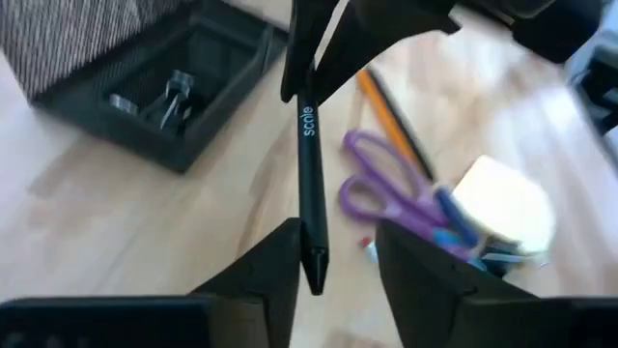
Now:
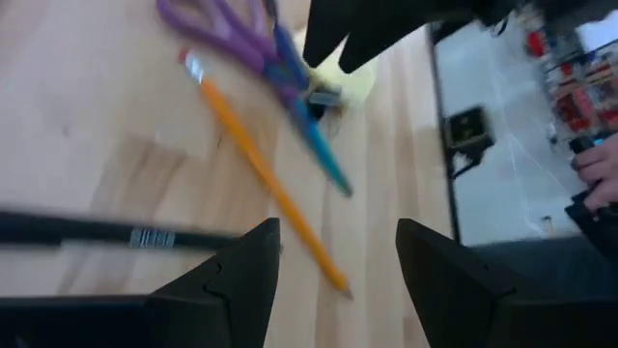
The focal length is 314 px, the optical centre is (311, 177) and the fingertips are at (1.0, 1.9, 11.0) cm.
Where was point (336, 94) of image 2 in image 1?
[512, 246]
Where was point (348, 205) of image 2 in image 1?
out of view
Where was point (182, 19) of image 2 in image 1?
[359, 209]
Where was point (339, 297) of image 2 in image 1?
out of view
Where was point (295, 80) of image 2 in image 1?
[463, 239]
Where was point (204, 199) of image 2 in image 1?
out of view
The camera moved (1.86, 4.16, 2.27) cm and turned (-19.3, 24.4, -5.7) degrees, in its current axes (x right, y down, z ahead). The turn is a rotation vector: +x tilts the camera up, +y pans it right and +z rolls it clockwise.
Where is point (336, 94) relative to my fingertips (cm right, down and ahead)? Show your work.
Match in image 1: (512, 246)
Lens distortion: small
Corrected for the turn = (512, 246) rotated by (19.3, -24.4, 5.7) degrees = (352, 146)
Shift in y = 146 - 94 = 52 px
Pixels from centre = 146 - 177 = -31 px
Depth = (focal length * move down - pixels from centre * move ahead) / shift = (314 * 4.16 - (-31) * 2.27) / 52 = (1306.24 - (-70.37)) / 52 = 1376.61 / 52 = 26.5 cm
Right of the camera = (x - centre x) * depth / focal length = (336 - 311) * 26.5 / 314 = 2.1 cm
Down from the camera = (y - centre y) * depth / focal length = (94 - 177) * 26.5 / 314 = -7.0 cm
From the fingertips = (right, down, depth) - fingertips = (2.1, -7.0, 26.5) - (1.0, 1.9, 11.0) = (1.1, -8.9, 15.5) cm
Between the fingers? no
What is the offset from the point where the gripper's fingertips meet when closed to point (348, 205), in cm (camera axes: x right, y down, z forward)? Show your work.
Match in image 1: out of view, so can't triangulate
Depth by eye: about 25.3 cm
Right of the camera = (x - centre x) * depth / focal length = (348 - 311) * 25.3 / 314 = 3.0 cm
Down from the camera = (y - centre y) * depth / focal length = (205 - 177) * 25.3 / 314 = 2.3 cm
From the fingertips = (right, down, depth) - fingertips = (3.0, 2.3, 25.3) - (1.0, 1.9, 11.0) = (2.0, 0.4, 14.3) cm
Between the fingers? no
